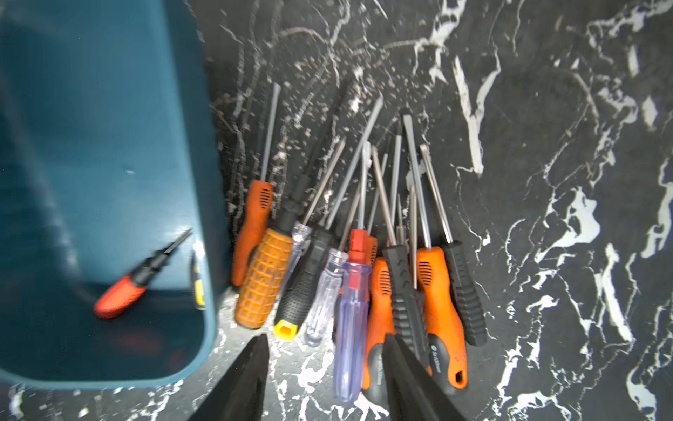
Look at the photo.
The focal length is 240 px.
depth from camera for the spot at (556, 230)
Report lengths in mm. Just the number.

178

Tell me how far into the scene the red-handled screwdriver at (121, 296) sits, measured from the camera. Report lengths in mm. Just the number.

190

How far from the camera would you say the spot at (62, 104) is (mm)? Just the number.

189

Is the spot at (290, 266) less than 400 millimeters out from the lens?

yes

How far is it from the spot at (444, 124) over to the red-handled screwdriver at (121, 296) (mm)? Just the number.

285

